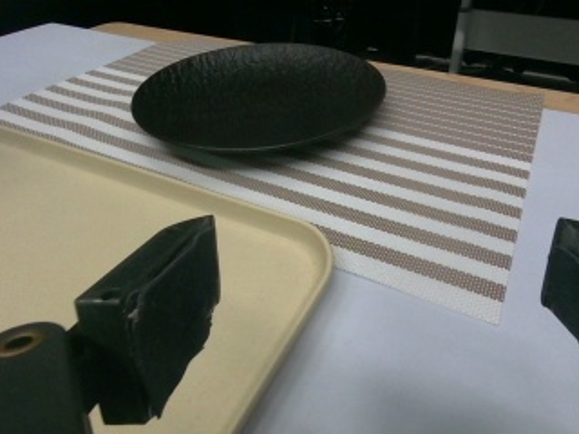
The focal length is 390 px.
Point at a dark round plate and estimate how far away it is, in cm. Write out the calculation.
Location: (261, 96)
Opposite edges: (132, 97), (382, 97)
Size in pixels = 382 − 132 = 250 px
Physical size ≈ 20.2 cm
Distance from the camera = focal length × physical size ÷ size in pixels = 390 × 20.2 ÷ 250 = 31.5 cm
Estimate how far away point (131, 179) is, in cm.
25.7
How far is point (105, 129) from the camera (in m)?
0.323
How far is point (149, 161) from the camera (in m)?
0.287
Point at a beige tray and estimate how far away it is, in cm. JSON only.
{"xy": [60, 208], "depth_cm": 24.3}
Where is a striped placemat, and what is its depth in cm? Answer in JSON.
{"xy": [408, 188], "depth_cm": 26.1}
